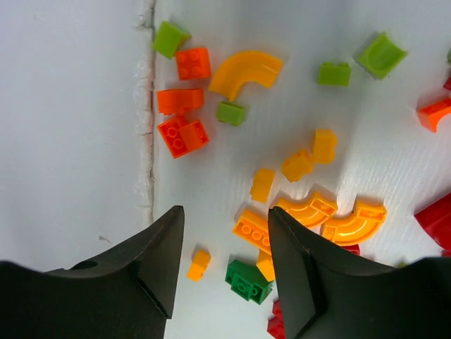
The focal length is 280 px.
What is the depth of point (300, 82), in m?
0.154
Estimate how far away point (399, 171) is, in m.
0.157
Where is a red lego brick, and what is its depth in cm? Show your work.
Pixel: (193, 61)
Edge pixels: (177, 66), (209, 61)
Apparent size = sqrt((209 - 177)^2 + (66 - 61)^2) = 32 px
Real size ≈ 1.9 cm
Distance from the camera = focal length * real size / apparent size = 280 * 1.9 / 32 = 16.6 cm
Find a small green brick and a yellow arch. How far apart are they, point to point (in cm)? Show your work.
Small green brick: pixel (171, 37), depth ≈ 15.1 cm
Yellow arch: pixel (246, 66), depth ≈ 15.4 cm
Offset in the image plane ≈ 4.4 cm
Depth offset = 15.4 - 15.1 = 0.3 cm
Straight-line distance = sqrt(offset in the image plane^2 + depth offset^2) = sqrt(4.4^2 + 0.3^2) = 4.4 cm
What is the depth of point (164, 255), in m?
0.103
